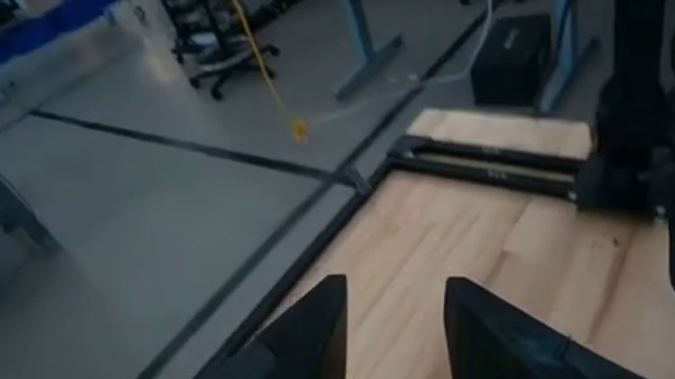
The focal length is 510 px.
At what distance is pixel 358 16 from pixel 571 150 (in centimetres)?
248.7

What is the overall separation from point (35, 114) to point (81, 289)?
266.5cm

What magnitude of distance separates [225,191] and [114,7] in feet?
12.76

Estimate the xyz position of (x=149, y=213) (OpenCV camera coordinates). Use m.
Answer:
(-0.986, 0.131, 2.719)

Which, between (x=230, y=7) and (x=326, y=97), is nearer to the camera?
(x=326, y=97)

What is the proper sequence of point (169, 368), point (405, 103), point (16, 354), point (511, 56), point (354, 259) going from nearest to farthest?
point (354, 259) < point (169, 368) < point (16, 354) < point (511, 56) < point (405, 103)

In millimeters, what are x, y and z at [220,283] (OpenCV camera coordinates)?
(-486, 394, 2137)

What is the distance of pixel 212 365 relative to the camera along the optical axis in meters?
0.67

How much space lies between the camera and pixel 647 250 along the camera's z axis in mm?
622

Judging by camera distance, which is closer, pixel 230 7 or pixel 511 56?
pixel 511 56

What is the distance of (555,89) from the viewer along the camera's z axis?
2.48 metres

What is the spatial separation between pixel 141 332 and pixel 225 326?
385 millimetres

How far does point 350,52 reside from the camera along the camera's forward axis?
11.760ft

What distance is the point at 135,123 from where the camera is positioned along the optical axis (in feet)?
12.08

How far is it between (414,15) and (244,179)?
1.95 meters

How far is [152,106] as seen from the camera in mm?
3828

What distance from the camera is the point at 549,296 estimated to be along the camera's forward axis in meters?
0.61

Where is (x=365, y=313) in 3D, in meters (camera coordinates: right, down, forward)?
(0.038, 0.166, 0.674)

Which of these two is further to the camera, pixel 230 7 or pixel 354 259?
pixel 230 7

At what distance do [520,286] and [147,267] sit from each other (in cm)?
206.3

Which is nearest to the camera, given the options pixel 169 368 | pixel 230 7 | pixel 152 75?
pixel 169 368

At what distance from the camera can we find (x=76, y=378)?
1.96 m

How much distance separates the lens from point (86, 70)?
5026mm
